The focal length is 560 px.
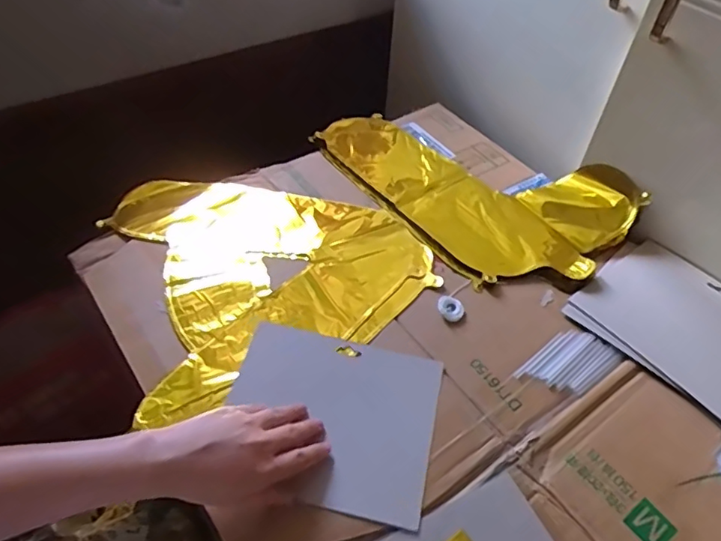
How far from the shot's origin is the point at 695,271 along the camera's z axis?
0.658 m

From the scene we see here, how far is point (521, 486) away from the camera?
49.2 cm

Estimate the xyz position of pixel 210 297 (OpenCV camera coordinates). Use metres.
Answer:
(-0.166, 0.030, 0.617)

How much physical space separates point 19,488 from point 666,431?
54.6cm

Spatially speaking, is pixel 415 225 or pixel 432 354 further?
pixel 415 225

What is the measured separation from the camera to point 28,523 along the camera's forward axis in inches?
15.53

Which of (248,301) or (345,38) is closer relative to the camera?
(248,301)

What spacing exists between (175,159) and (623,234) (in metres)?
0.833

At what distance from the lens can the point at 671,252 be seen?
2.235 ft

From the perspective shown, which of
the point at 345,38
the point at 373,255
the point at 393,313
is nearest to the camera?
the point at 393,313

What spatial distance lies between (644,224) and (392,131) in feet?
1.213

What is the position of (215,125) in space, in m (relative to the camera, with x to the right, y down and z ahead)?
(-0.288, -0.288, 1.106)

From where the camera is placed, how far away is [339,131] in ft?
2.703

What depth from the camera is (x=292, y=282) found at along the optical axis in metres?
0.623

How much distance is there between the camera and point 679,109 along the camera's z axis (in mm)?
615

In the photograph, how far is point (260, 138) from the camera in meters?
1.164

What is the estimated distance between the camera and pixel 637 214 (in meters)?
0.684

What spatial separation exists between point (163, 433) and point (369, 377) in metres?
0.211

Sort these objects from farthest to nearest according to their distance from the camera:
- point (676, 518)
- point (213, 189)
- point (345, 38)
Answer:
1. point (345, 38)
2. point (213, 189)
3. point (676, 518)

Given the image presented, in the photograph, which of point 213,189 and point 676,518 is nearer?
point 676,518

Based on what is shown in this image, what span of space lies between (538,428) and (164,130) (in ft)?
2.844

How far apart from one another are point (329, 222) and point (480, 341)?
24.4 cm

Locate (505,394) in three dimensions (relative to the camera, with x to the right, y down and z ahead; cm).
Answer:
(14.4, 12.3, 55.3)
